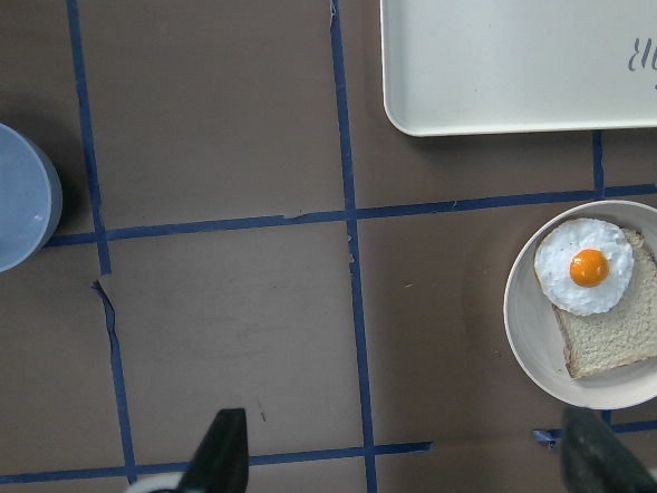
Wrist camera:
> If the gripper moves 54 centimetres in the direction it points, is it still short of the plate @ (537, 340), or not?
No.
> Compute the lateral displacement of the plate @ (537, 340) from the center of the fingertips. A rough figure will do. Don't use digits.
Right sixteen centimetres.
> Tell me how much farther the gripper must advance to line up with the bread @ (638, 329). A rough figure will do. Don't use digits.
Thirty-three centimetres.
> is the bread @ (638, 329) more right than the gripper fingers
Yes.
